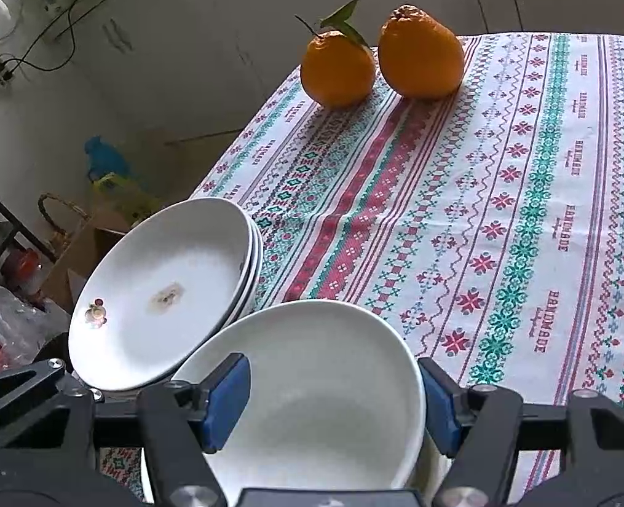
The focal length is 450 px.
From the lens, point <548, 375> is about 0.212m away.
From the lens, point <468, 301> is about 0.263m away.
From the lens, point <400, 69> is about 0.388m away.
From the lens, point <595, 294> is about 0.226m away.
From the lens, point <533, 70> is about 0.382m away.
